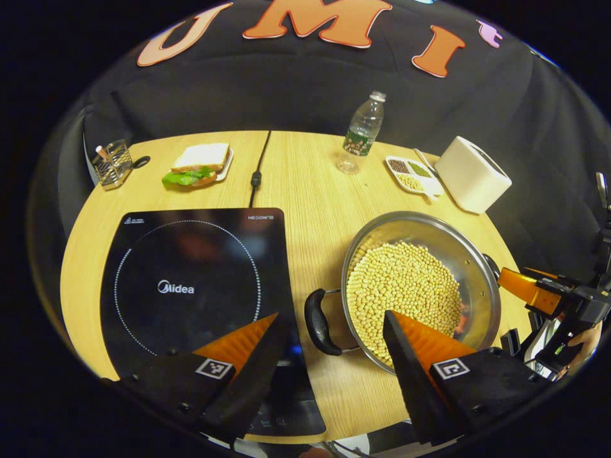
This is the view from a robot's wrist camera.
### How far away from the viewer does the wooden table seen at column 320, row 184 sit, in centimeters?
42.4

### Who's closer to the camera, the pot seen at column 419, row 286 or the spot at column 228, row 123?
pot seen at column 419, row 286

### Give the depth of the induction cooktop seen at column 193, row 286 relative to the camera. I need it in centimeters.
20.2

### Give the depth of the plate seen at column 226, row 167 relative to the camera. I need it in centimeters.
40.5

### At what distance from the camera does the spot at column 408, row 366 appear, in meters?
0.073

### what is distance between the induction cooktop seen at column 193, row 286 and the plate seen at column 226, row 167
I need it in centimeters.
30.6

